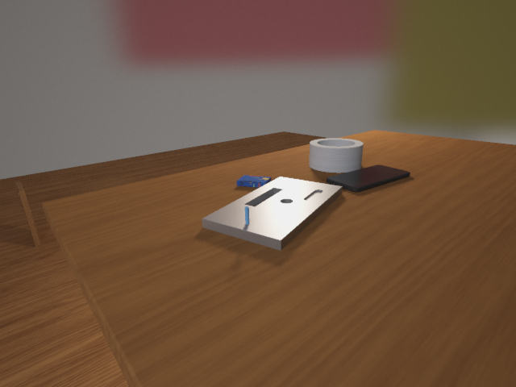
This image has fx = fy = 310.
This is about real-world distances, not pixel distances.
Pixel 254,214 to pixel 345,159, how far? approx. 0.277 m
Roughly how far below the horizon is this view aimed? approx. 20 degrees
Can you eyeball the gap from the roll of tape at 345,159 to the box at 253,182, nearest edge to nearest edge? approx. 0.117 m
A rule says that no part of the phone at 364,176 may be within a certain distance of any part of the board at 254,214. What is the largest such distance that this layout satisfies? approx. 0.019 m
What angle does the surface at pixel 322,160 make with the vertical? approx. 0 degrees
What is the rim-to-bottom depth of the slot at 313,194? approx. 0.003 m
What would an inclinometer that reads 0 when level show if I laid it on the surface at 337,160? approx. 90 degrees
